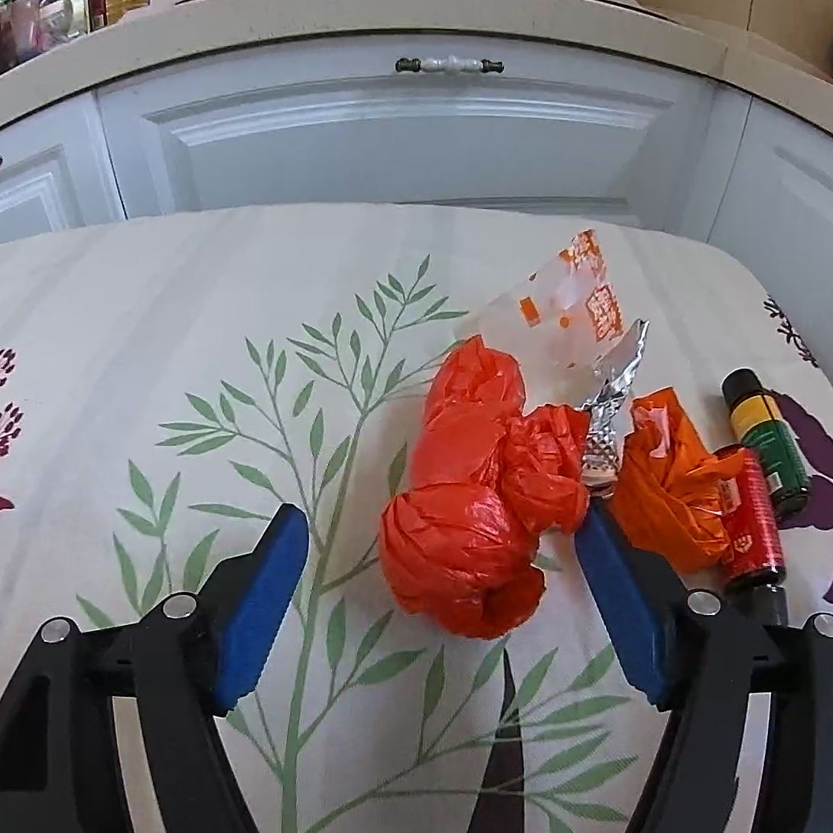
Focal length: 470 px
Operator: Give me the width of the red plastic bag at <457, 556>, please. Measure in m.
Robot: 0.04
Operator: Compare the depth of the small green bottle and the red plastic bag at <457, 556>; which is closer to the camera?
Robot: red plastic bag
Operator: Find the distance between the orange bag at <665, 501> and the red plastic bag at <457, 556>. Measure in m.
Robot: 0.06
